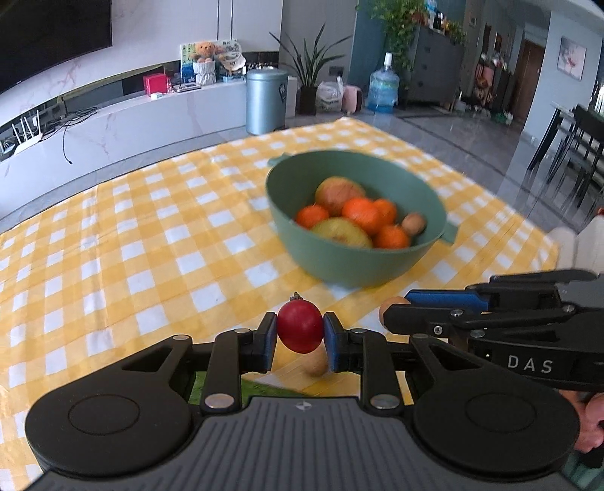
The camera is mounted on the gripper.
Prompt: Determine whether the yellow checked cloth near (x=151, y=242) or point (x=453, y=357) is closer to the camera.
1: the yellow checked cloth near (x=151, y=242)
2: point (x=453, y=357)
Response: 2

Prompt: How far is the metal bin near (x=262, y=100) from where the picture was taken?
1: 4243 millimetres
2: 1436 millimetres
3: 2469 millimetres
Response: 2

Prompt: Can you tell how far point (x=123, y=207) is from the camera?
1: 198 millimetres
2: 644 millimetres
3: 357 millimetres
4: 110 millimetres
Response: 3

Prompt: Less than 2000 millimetres between the lens and the white TV bench near (x=125, y=125)?
1: Yes
2: No
Response: 1

Prompt: Given 66 millimetres, is the small red tomato near (x=300, y=331) nearer the camera than that?
1: Yes
2: No
Response: 2

Prompt: Guess how far the green bowl near (x=340, y=264) is from the lens.
1: 357 millimetres
2: 237 millimetres
Response: 2

Prompt: So which is further, point (x=67, y=232) or point (x=362, y=112)?
1: point (x=362, y=112)
2: point (x=67, y=232)
Response: 1

Prompt: From where the camera stands, is point (x=392, y=375) or point (x=328, y=110) closer?
1: point (x=392, y=375)
2: point (x=328, y=110)
Response: 1

